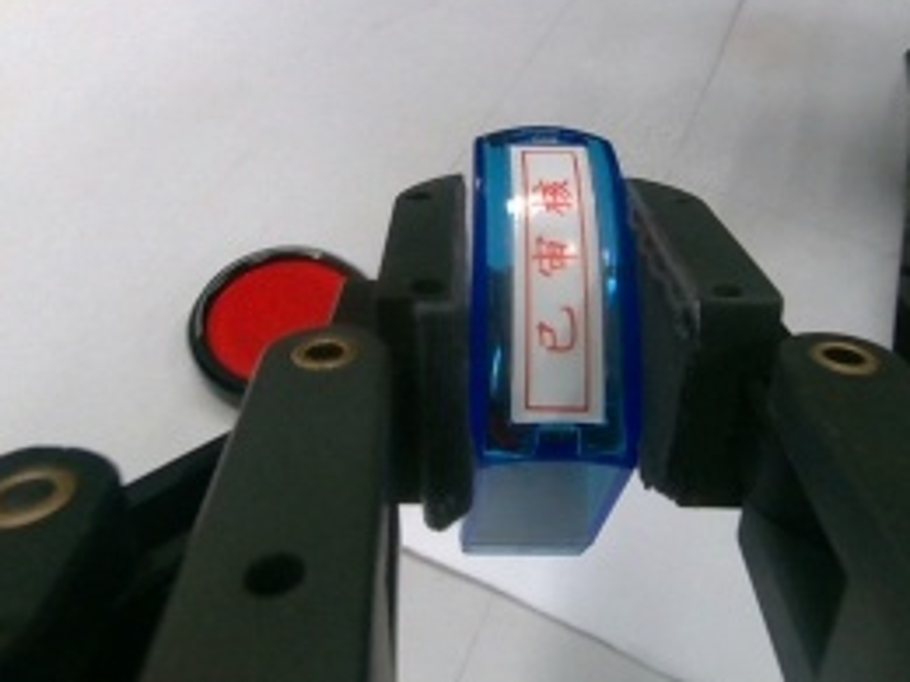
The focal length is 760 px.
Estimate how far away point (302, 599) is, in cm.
5.1
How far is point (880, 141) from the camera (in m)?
0.387
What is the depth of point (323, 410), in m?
0.071
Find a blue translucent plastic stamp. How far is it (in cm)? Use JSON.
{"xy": [554, 306], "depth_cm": 10.1}
